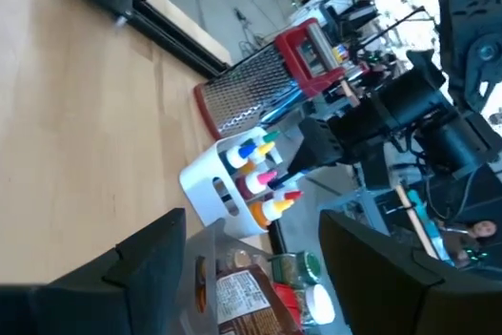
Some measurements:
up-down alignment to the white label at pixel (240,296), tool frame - down 17 centimetres
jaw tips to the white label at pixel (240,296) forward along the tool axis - 15 centimetres
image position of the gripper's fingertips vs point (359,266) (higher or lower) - higher
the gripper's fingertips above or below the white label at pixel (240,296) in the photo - above
